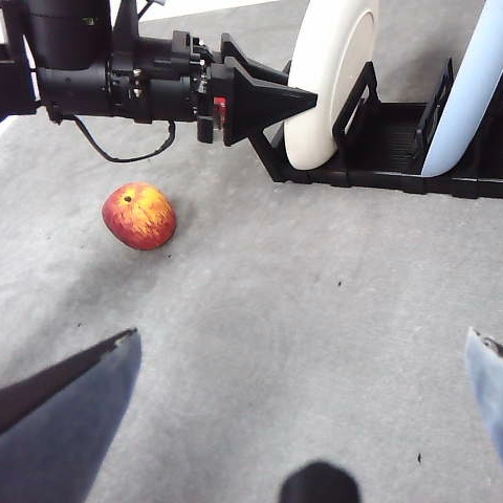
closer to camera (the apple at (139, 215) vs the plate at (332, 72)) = the plate
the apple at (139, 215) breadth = 3in
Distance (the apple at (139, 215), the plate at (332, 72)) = 10in
